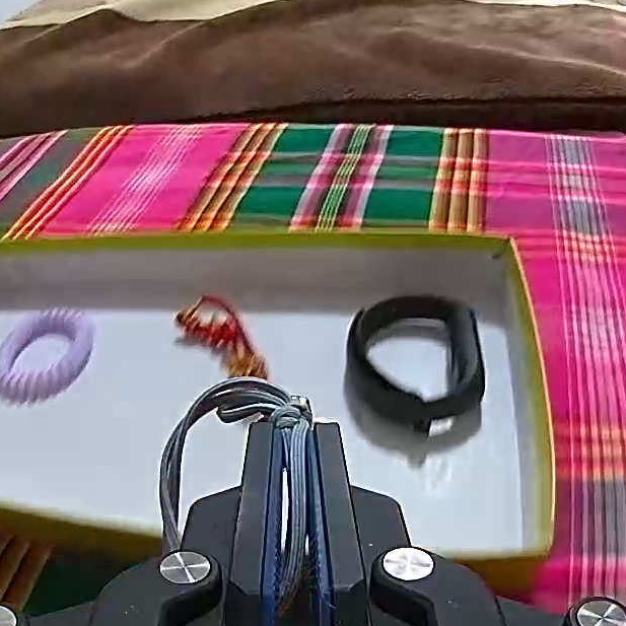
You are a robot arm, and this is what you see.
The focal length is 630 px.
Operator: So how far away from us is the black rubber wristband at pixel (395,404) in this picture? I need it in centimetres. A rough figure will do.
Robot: 23 centimetres.
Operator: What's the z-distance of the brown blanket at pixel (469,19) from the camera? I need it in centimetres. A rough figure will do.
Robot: Maybe 75 centimetres.
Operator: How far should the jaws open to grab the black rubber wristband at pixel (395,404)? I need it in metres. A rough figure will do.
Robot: I'd estimate 0.05 metres.
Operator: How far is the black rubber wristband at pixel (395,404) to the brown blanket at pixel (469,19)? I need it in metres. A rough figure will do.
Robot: About 0.69 metres, straight-line.
